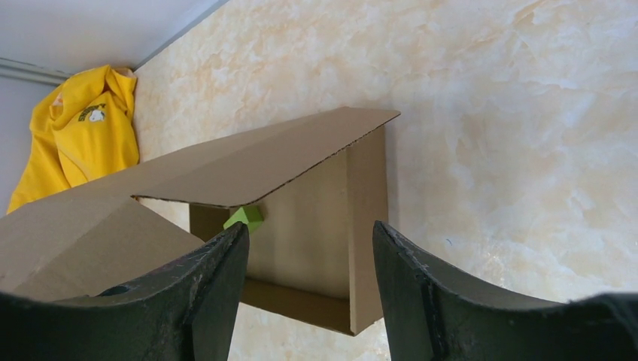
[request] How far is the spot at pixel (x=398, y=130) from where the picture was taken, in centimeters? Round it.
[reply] approx. 31 centimeters
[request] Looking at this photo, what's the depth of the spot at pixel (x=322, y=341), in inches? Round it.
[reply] approx. 14 inches
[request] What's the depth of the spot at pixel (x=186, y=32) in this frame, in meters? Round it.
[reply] approx. 0.56 meters
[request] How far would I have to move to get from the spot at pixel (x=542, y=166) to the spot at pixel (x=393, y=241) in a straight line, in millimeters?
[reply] approx. 182 millimeters
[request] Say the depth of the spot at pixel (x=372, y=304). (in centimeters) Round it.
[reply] approx. 28 centimeters
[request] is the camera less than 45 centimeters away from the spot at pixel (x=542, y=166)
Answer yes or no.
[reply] yes
